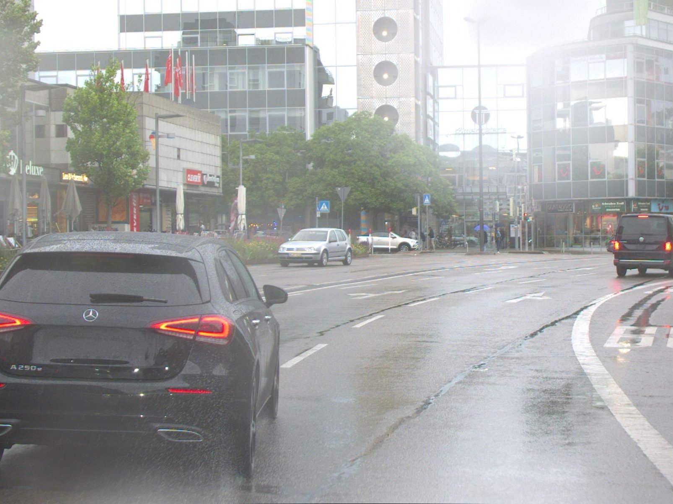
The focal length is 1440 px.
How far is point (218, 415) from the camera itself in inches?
294

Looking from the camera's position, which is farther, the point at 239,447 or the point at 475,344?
the point at 475,344

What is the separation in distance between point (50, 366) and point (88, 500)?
71cm

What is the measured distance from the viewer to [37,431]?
7471mm

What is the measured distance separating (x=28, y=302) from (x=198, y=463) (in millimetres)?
1210

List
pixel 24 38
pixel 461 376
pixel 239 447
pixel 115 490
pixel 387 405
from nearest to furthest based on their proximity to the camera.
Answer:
1. pixel 239 447
2. pixel 115 490
3. pixel 387 405
4. pixel 461 376
5. pixel 24 38

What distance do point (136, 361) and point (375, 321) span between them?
1559 cm

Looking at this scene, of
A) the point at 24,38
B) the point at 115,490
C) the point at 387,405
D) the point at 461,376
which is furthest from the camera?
the point at 24,38

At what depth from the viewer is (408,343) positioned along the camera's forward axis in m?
18.5

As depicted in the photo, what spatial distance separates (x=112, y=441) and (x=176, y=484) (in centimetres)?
41

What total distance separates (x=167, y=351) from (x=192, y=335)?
0.18m

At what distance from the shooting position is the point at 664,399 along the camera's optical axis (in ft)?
43.3

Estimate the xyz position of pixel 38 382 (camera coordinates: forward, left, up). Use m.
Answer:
(7.51, 1.55, -0.67)

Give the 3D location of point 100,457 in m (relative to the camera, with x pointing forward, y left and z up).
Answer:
(7.46, 1.22, -1.05)

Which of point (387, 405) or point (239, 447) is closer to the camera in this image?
point (239, 447)

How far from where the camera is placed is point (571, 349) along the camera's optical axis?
59.8 feet

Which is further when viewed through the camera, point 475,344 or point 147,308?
point 475,344

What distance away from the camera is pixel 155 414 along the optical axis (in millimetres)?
7511

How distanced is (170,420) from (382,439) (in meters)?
3.29

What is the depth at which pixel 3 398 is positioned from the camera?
24.4 ft

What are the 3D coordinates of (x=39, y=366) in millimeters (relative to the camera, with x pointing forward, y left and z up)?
(7522, 1544, -592)

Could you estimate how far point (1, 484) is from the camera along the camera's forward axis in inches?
293

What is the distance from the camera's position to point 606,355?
17848 millimetres
